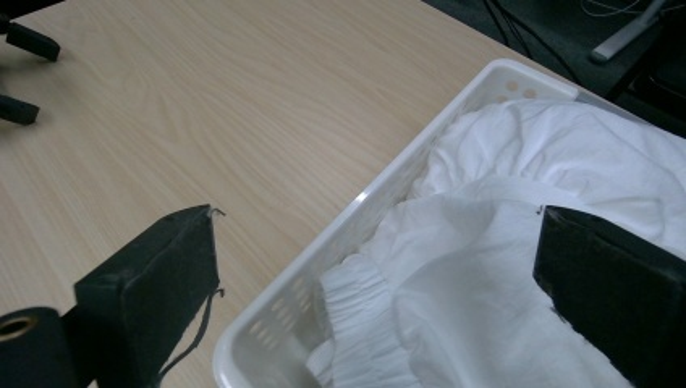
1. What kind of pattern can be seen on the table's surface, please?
Light wood grain
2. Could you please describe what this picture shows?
A white plastic basket filled with white cloth sits on a light wooden table, with black gripper fingers in the foreground.
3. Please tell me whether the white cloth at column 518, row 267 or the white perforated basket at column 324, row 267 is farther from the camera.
The more distant is the white perforated basket.
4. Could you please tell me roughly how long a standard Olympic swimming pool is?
50 metres
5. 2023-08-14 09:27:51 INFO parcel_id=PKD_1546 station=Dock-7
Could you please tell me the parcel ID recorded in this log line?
PKD_1546
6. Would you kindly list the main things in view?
Basket, white cloth, table, black gripper fingers, cables
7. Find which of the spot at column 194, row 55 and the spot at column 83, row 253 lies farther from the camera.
That would be the spot at column 194, row 55.
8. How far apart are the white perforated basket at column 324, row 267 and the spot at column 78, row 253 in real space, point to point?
Looks like 198 millimetres.
